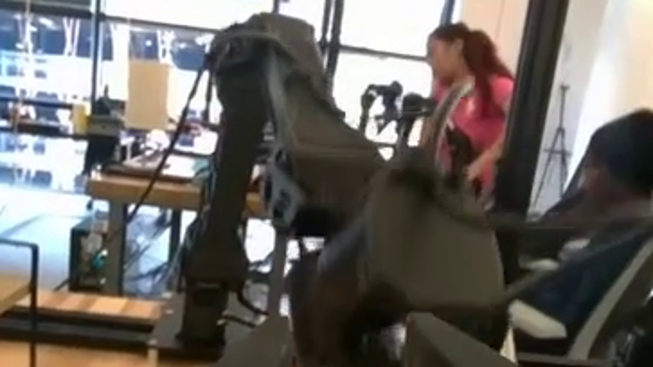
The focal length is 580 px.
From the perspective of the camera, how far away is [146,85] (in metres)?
2.196

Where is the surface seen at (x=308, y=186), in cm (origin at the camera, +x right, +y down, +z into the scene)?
(-1.0, 0.2, 32.0)

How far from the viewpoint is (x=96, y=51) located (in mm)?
3872

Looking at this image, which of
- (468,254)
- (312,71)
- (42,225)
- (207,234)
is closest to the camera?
(468,254)

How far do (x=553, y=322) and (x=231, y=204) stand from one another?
124.2cm

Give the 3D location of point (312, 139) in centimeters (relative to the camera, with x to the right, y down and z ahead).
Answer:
(-1.0, -2.6, 36.3)

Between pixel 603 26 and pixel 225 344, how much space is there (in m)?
4.104

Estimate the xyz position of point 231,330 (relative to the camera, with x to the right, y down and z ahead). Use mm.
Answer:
(-125, 192, 743)

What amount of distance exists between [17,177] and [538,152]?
390.7 cm

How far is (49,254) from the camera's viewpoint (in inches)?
127.70

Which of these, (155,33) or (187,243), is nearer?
(187,243)

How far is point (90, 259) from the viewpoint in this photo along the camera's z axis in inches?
92.84

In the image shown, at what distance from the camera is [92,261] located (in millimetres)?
2353

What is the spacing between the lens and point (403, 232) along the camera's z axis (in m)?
0.247

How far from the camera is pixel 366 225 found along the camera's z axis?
247 mm

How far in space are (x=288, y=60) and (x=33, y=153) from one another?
3.904m

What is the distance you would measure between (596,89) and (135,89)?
3.169 m

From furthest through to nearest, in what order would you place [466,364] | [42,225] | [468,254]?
[42,225], [468,254], [466,364]

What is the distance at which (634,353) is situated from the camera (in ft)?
2.667

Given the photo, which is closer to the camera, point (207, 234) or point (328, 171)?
point (328, 171)

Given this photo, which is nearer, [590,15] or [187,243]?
[187,243]

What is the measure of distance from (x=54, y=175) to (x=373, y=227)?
4053 mm

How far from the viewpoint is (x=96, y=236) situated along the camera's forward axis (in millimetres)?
2368
